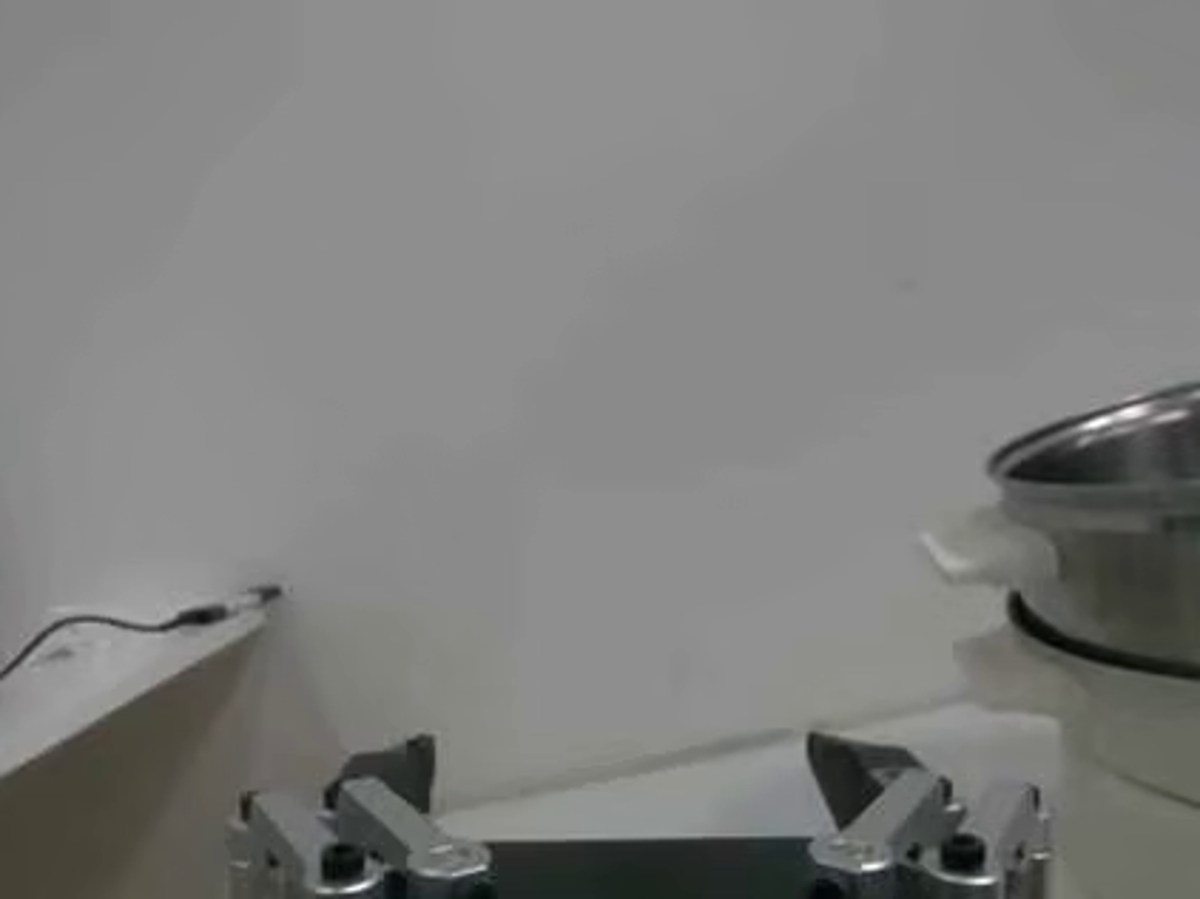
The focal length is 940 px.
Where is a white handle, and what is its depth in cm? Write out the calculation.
Location: (985, 550)
Edges: (925, 547), (1053, 547)
Size in the image = 1053 - 925 = 128 px
True size ≈ 5.6 cm
Distance = focal length × true size / size in the image = 940 × 5.6 / 128 = 41.1 cm
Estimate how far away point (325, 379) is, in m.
0.756
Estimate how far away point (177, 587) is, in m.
0.802
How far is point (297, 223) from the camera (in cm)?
73.9
